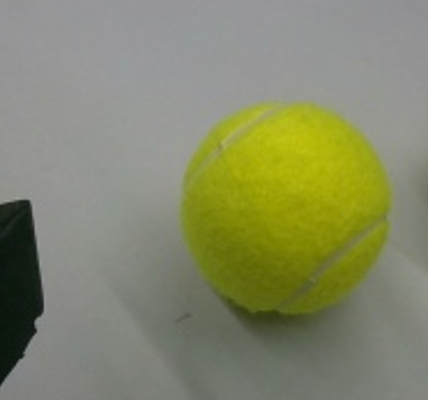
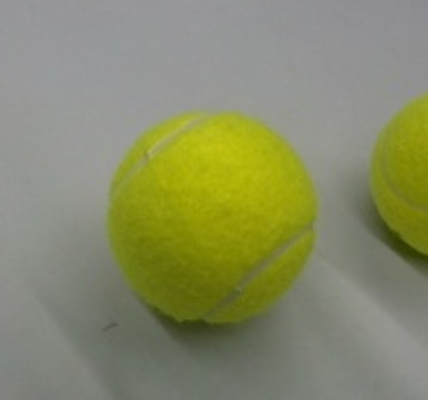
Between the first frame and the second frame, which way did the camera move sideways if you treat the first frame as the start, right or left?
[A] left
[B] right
B

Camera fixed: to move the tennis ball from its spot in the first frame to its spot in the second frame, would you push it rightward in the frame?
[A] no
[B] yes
A

